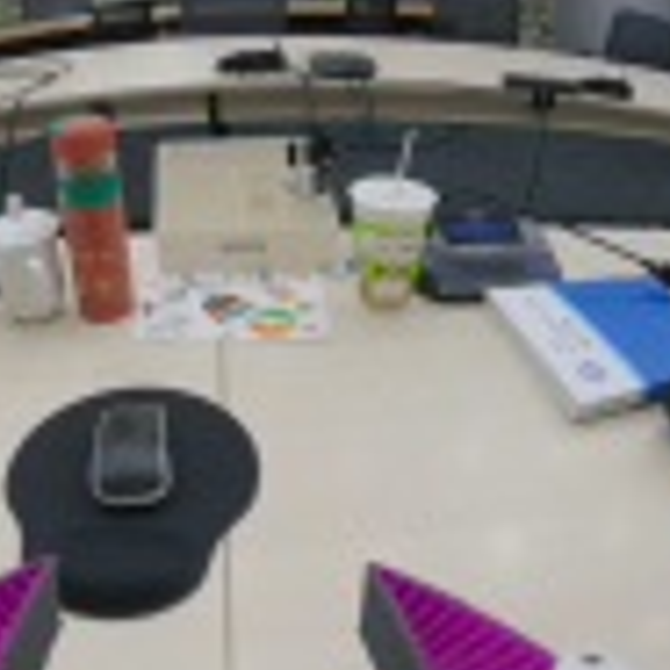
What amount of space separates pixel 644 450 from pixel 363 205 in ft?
1.222

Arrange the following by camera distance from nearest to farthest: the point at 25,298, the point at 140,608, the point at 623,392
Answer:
1. the point at 140,608
2. the point at 623,392
3. the point at 25,298

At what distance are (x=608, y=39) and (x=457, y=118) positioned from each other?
214.5 centimetres

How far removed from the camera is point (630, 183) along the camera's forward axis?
2.374 meters

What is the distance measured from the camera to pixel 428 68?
190.1 centimetres

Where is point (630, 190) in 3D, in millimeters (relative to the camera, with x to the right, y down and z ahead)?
(1267, -587, 2391)

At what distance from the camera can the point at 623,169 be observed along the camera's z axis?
7.619 feet

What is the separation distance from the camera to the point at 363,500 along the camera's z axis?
48.9 cm

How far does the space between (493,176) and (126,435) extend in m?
1.942

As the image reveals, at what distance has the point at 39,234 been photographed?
1.979 ft

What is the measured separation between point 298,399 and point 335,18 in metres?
3.371

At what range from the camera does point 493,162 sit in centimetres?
213.6

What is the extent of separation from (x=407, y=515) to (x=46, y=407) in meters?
0.342

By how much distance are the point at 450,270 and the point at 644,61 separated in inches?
130.18

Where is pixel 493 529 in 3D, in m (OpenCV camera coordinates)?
(0.129, 0.150, 0.470)

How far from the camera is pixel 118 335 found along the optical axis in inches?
25.55

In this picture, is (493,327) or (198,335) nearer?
(198,335)

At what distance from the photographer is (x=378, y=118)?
5.894ft

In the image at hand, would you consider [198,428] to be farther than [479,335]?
No

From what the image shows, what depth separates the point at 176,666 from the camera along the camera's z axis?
0.355 metres

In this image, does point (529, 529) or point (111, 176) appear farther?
point (111, 176)

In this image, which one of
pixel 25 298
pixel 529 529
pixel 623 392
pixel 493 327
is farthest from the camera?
pixel 493 327

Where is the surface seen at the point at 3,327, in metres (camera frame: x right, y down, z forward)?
(-0.374, -0.009, 0.648)
